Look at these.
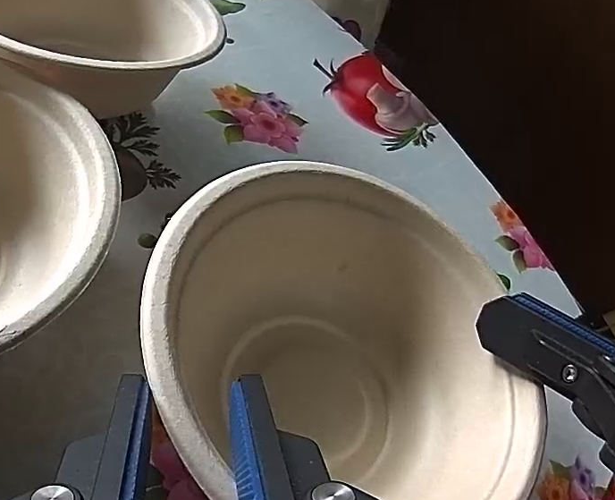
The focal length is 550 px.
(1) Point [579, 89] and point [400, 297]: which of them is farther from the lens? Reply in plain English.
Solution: Point [579, 89] is further.
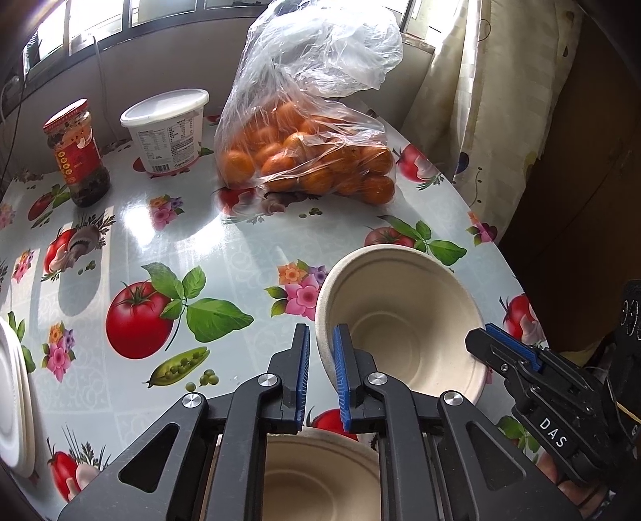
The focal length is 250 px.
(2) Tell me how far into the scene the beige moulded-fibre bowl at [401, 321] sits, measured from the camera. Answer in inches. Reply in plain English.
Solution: I'd say 7.4 inches.
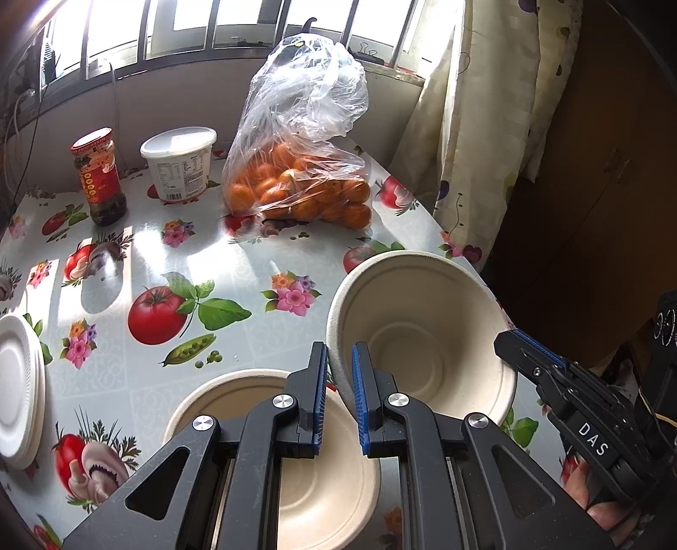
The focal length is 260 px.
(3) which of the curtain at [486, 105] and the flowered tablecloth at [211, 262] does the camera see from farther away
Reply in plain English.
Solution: The curtain is farther.
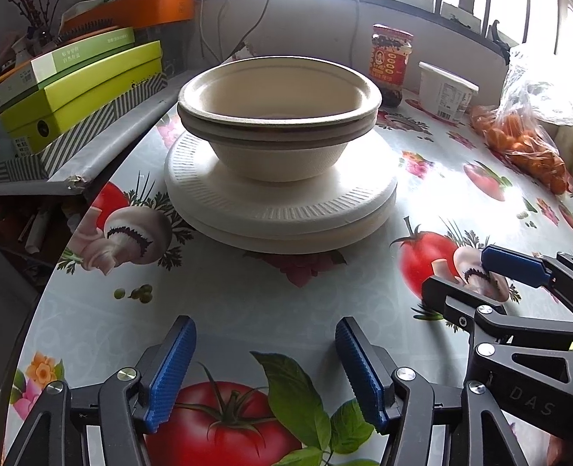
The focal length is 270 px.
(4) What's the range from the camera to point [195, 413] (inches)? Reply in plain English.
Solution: Roughly 3.6 inches from the viewpoint.
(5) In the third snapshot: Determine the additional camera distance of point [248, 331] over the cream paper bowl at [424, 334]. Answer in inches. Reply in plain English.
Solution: Point [248, 331] sits 1.5 inches further back.
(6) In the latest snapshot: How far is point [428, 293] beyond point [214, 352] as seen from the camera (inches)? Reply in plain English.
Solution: 0.8 inches more distance.
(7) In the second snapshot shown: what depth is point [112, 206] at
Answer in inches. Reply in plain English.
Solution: Point [112, 206] sits about 8.5 inches away.
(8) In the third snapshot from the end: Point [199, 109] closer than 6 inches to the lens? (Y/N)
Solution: N
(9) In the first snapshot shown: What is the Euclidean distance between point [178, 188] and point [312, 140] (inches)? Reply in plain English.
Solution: About 3.7 inches apart.
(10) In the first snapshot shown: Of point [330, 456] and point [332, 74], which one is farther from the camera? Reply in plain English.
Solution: It would be point [332, 74].
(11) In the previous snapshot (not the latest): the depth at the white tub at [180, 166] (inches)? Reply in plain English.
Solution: It's 11.0 inches away.
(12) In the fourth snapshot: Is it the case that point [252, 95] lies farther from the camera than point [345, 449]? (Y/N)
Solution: Y
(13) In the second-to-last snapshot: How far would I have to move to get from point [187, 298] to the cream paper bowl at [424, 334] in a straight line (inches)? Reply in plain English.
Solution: approx 8.8 inches
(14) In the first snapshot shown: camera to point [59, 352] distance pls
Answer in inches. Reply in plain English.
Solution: It's roughly 6.4 inches from the lens.
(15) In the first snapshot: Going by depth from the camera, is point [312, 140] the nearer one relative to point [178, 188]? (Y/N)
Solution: N
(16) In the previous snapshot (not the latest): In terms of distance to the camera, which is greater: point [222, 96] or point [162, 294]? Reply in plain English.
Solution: Point [222, 96] is the more distant one.
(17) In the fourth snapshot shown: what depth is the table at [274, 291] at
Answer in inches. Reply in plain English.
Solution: About 5.4 inches.
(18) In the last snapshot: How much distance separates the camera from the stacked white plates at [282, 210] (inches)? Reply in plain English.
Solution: 6.0 inches.
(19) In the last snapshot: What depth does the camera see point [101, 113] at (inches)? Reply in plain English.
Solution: Estimated at 10.9 inches.
